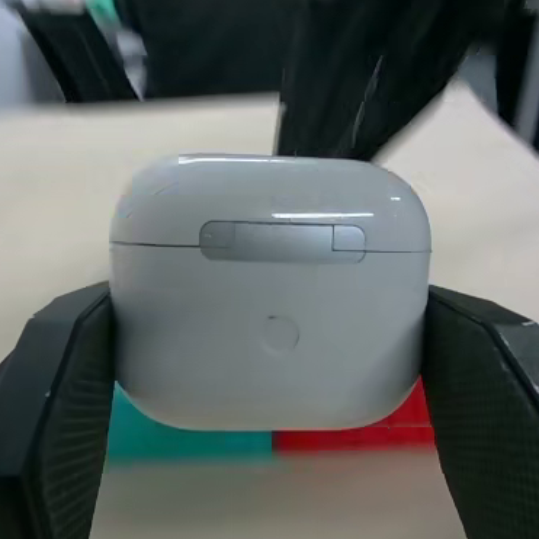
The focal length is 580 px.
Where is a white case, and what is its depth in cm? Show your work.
Pixel: (269, 291)
Edges: (111, 293), (427, 293)
Size in pixels = 427 - 111 = 316 px
Actual size: about 5.1 cm
Depth = focal length * actual size / size in pixels = 580 * 5.1 / 316 = 9.4 cm
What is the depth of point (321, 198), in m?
0.089
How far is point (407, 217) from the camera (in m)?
0.090
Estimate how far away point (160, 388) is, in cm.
9.2
